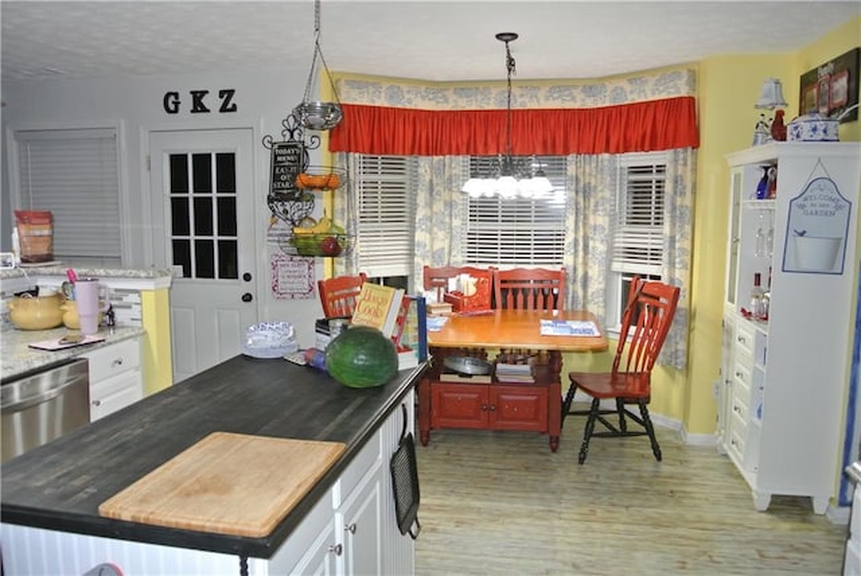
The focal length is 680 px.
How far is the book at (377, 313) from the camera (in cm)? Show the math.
Opposite edges: (400, 289), (388, 338)
Real size ≈ 17.1 cm
Size in pixels = √((400 − 388)² + (338 − 289)²) = 50 px
Depth = focal length × real size ÷ size in pixels = 680 × 17.1 ÷ 50 = 232.6 cm
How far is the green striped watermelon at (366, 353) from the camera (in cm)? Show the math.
Opposite edges: (325, 357), (398, 357)
Real size ≈ 22.9 cm
Size in pixels = 398 − 325 = 73 px
Depth = focal length × real size ÷ size in pixels = 680 × 22.9 ÷ 73 = 213.3 cm
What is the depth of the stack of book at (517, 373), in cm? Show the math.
Opposite edges: (494, 372), (533, 375)
Real size ≈ 23.3 cm
Size in pixels = √((533 − 494)² + (375 − 372)²) = 39 px
Depth = focal length × real size ÷ size in pixels = 680 × 23.3 ÷ 39 = 406.3 cm
